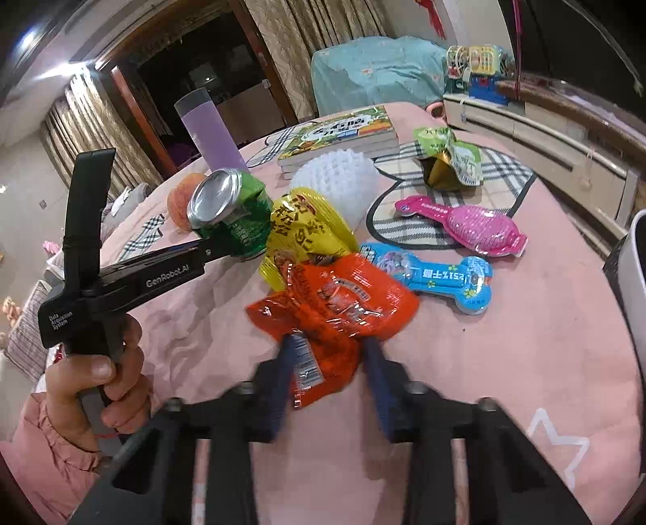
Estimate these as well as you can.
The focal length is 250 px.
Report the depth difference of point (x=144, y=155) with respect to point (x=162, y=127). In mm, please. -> -782 millimeters
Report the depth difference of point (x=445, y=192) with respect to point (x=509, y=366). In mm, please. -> 100 millimeters
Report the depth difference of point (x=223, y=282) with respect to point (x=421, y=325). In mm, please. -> 89 millimeters
